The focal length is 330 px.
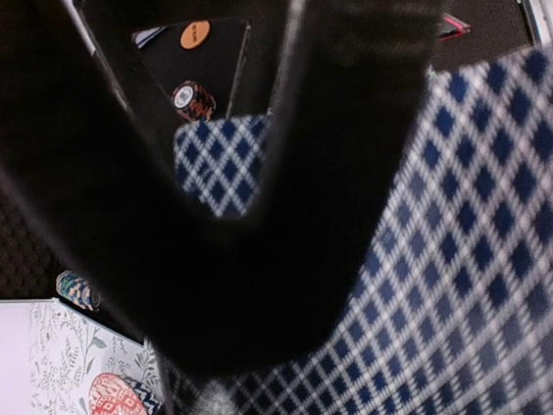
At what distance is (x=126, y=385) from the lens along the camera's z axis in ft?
0.958

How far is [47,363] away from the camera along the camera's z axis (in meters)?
0.454

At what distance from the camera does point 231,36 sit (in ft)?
1.239

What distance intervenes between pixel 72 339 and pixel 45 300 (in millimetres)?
80

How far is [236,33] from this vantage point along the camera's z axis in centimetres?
37.5

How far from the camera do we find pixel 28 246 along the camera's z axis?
368 millimetres

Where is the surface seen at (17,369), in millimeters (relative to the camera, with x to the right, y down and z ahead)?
(-506, 312, 461)

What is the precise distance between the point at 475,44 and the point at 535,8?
0.099 metres

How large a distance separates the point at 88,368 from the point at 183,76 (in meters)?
0.434

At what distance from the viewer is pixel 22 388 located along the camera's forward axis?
1.519 feet

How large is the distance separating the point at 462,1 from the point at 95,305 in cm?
54.4

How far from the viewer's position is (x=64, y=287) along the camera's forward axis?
0.379 meters

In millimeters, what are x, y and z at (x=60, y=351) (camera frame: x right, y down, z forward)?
(-357, 236, 437)

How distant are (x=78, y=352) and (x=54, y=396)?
0.495ft

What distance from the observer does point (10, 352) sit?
0.454m

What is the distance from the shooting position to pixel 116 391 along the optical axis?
13.17 inches

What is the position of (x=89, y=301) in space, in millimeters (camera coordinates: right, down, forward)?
(-232, 116, 360)
